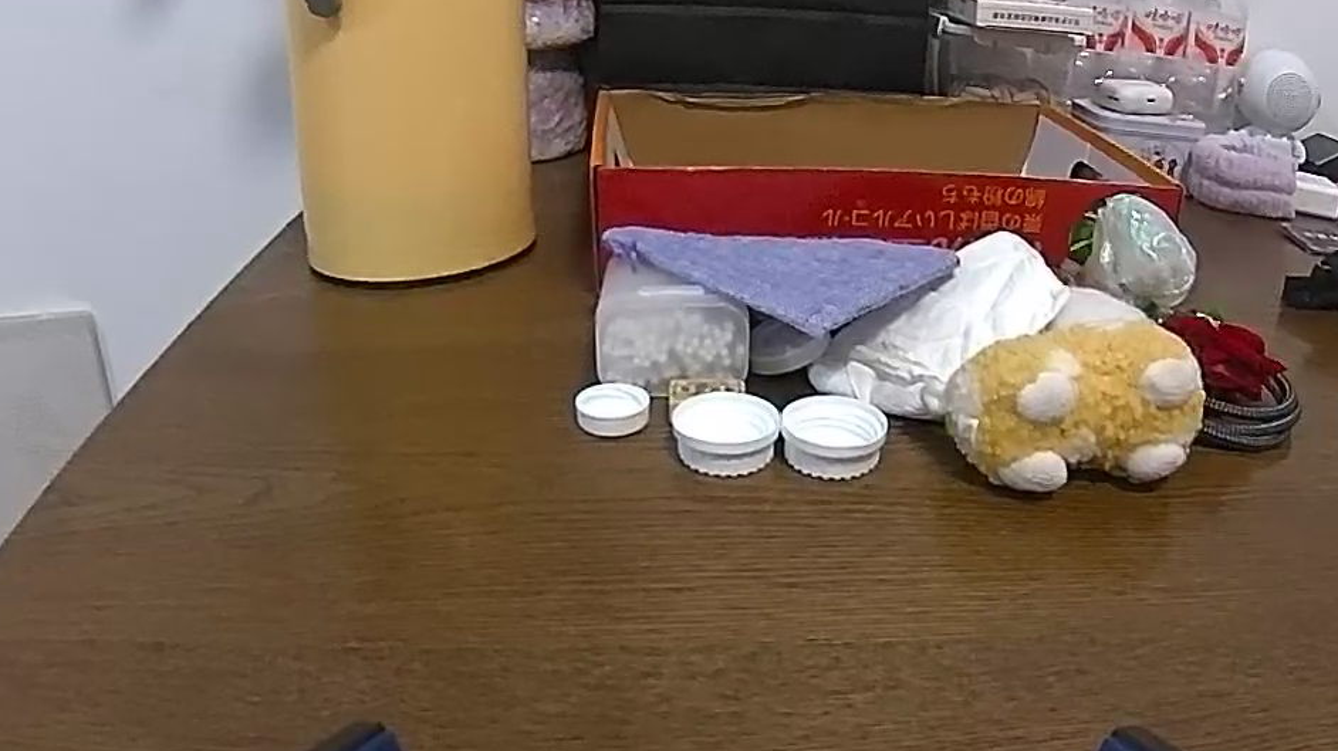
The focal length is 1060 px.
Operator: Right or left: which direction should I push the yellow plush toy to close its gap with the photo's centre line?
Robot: left
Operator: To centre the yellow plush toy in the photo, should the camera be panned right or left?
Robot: right
